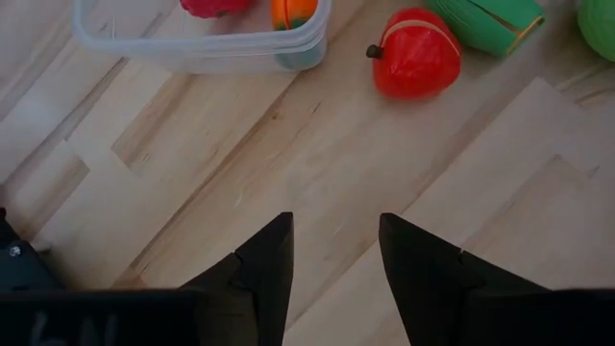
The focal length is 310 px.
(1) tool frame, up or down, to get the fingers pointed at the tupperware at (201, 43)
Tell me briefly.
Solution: It's up.
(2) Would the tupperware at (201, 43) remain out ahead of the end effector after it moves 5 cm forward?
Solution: Yes
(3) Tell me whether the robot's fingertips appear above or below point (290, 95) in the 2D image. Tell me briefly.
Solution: The robot's fingertips appear below point (290, 95) in the 2D image.
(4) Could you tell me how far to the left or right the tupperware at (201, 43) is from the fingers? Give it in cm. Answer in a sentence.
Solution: Compared with the fingertips, the tupperware at (201, 43) sits off to the side by 7.7 cm to the left.
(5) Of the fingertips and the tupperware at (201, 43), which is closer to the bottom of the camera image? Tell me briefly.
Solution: The fingertips are closer to the bottom edge than the tupperware at (201, 43).
